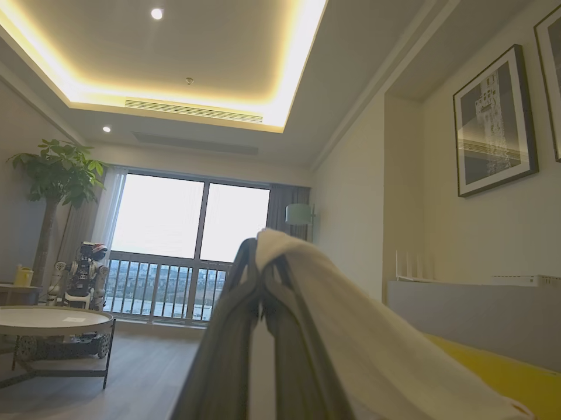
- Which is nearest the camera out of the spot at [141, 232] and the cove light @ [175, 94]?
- The cove light @ [175, 94].
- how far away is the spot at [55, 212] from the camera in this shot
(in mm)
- 2531 mm.
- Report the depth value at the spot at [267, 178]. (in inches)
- 137.7 in.
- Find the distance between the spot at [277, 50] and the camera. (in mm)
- 2221 mm.
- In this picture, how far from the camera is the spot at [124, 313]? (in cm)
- 302.1 cm.
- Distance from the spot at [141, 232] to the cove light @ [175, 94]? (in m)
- 1.632 m.
